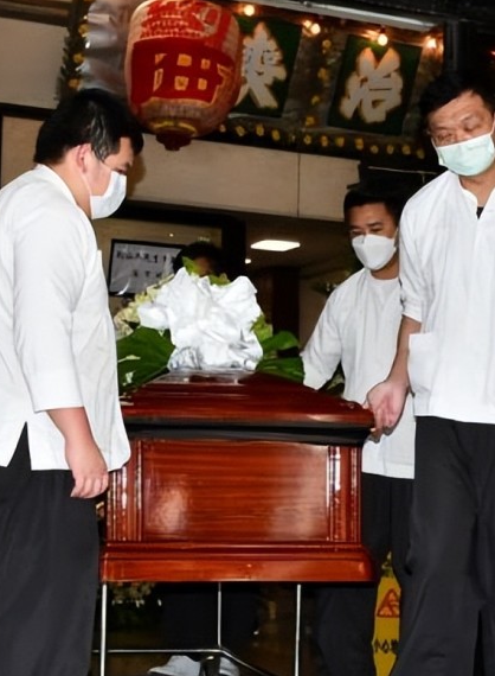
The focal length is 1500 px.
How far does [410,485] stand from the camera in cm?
527

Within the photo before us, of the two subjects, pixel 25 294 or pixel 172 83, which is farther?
pixel 172 83

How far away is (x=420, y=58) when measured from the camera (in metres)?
8.64

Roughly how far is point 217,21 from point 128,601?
326 cm

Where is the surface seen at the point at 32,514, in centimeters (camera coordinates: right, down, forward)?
(-52, 42, 360)

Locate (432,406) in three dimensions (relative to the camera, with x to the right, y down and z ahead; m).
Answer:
(0.53, 0.19, 4.28)

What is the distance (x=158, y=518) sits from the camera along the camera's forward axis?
4344mm

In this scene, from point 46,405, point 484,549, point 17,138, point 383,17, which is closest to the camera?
point 46,405

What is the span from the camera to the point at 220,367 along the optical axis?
15.4 feet

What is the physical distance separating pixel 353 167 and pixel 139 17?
3.02 metres

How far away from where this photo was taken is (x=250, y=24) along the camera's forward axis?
8131 millimetres

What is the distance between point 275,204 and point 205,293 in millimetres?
5178

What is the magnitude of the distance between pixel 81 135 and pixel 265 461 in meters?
1.14

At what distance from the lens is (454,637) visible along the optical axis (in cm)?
420

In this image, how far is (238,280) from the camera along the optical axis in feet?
15.9

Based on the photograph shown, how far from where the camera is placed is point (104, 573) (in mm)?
4281

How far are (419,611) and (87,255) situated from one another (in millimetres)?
1403

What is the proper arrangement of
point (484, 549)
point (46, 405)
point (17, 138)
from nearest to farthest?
1. point (46, 405)
2. point (484, 549)
3. point (17, 138)

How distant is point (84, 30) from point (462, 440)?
4751 mm

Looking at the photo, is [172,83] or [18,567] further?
[172,83]

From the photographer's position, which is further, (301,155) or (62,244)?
(301,155)

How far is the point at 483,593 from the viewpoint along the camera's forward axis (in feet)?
14.0

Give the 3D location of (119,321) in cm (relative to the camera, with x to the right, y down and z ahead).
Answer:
(-44, -5, 514)
